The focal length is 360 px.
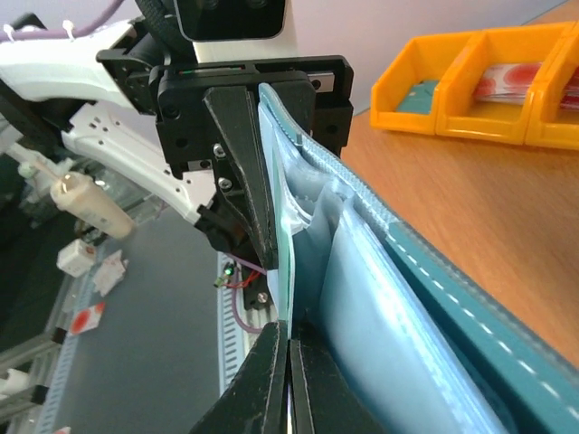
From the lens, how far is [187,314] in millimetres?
590

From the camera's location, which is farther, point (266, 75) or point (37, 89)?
point (37, 89)

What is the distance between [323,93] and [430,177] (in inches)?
15.06

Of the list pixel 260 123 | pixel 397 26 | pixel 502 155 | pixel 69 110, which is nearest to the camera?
pixel 260 123

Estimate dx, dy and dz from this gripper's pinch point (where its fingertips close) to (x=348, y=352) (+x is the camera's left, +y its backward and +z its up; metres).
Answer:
(-0.014, 0.013, 0.002)

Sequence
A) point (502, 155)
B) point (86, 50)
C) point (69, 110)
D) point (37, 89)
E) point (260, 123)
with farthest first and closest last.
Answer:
point (502, 155) → point (69, 110) → point (37, 89) → point (86, 50) → point (260, 123)

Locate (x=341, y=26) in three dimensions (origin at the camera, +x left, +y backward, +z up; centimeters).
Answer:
(-10.1, -65.6, 34.8)

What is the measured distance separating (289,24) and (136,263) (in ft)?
2.283

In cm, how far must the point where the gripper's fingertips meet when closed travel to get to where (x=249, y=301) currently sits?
44.8

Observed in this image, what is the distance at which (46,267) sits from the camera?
3.027 metres

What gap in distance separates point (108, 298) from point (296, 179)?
747mm

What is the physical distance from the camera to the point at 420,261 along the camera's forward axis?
0.066 meters

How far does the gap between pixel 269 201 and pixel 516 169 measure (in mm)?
450

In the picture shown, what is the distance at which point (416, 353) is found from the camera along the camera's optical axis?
0.060 m

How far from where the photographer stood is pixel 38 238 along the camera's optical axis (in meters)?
3.486

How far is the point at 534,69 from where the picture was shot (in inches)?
20.29

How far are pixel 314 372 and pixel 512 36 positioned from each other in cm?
62.9

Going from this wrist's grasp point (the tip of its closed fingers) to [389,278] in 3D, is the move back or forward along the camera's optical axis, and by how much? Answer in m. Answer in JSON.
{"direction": "back", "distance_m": 0.029}

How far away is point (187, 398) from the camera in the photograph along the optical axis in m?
0.490

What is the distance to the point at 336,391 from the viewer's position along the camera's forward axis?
0.060 meters

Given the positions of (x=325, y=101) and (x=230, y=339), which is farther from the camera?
(x=230, y=339)

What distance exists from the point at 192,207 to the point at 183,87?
32.3cm

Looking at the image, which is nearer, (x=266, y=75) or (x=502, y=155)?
(x=266, y=75)

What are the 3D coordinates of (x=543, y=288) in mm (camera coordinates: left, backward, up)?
(-266, -365, -77)

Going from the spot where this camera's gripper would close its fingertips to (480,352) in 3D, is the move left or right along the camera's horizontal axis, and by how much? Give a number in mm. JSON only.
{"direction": "right", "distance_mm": 31}

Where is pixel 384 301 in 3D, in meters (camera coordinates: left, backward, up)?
(-0.018, -0.067, -0.017)

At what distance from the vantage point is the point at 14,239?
370.5 cm
